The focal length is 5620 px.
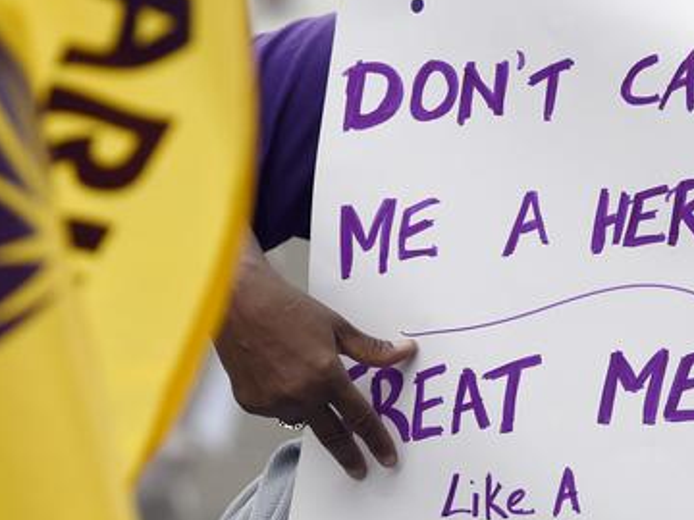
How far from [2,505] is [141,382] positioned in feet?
0.91

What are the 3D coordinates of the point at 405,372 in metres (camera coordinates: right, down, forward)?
(0.05, 0.10, 4.83)

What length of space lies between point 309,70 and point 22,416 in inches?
77.3

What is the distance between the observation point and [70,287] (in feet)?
10.7

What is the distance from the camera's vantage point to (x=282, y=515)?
5010mm

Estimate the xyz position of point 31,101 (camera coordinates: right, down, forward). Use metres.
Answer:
(-0.19, -0.09, 3.36)

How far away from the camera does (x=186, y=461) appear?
14499mm

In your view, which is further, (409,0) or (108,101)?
(409,0)

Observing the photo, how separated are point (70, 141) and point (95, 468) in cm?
34

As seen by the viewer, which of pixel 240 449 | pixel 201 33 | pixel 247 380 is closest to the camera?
pixel 201 33

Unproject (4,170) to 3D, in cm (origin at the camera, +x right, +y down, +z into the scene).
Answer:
(-20, -5, 325)

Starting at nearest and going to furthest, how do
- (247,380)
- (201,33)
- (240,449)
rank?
(201,33)
(247,380)
(240,449)

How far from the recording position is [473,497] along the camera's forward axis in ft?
15.7

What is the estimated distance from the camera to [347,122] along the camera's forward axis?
16.3 feet

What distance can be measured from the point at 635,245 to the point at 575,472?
21cm

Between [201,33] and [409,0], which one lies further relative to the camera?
[409,0]

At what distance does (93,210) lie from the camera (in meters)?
3.49

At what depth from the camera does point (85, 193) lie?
3507 millimetres

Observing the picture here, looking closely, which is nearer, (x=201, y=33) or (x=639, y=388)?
(x=201, y=33)

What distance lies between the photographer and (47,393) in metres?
3.21

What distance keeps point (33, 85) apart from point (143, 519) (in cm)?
1022

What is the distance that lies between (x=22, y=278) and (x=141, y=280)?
0.22 meters

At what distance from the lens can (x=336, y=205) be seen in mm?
4916
